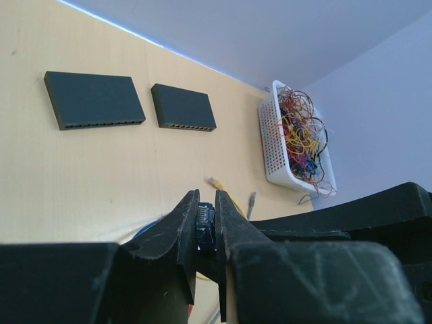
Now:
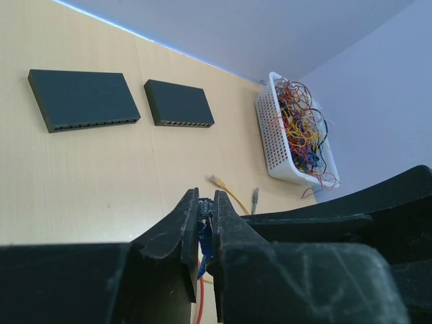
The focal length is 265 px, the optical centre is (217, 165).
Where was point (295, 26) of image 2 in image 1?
[299, 38]
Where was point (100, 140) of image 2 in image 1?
[107, 139]
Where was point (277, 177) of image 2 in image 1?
[275, 182]
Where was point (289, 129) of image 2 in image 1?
[288, 136]
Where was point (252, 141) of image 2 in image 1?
[253, 146]
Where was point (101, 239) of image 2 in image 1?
[102, 232]
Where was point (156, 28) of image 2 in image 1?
[165, 34]
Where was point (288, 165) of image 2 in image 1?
[285, 172]
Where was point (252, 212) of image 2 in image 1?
[248, 216]
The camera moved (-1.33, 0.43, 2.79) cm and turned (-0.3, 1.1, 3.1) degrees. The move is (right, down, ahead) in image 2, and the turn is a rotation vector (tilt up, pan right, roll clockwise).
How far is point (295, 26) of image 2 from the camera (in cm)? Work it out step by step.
In image 1: (299, 38)
Lens distortion: small
Corrected for the turn = (299, 38) rotated by (0.3, -1.1, -3.1) degrees = (287, 33)
Shift in x = 287 − 295 = -8 px, too small to triangulate
Depth ≈ 72.5 cm
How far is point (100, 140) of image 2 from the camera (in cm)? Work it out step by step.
In image 1: (107, 139)
Lens distortion: small
Corrected for the turn = (107, 139) rotated by (0.3, -1.1, -3.1) degrees = (100, 144)
Shift in y = 144 − 140 = 4 px, too small to triangulate
Depth ≈ 46.3 cm
